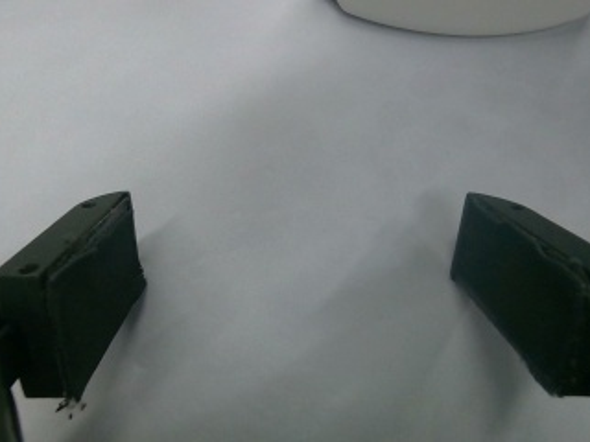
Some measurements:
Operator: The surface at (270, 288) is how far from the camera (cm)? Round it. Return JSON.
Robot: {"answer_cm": 10}
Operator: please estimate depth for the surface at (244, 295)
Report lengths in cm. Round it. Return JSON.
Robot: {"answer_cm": 10}
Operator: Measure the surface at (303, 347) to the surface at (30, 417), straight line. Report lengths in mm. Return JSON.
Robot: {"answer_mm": 62}
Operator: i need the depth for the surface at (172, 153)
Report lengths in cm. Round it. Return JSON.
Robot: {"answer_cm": 12}
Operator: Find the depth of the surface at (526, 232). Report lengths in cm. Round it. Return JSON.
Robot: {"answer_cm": 7}
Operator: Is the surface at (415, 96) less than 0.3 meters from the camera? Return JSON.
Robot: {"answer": true}
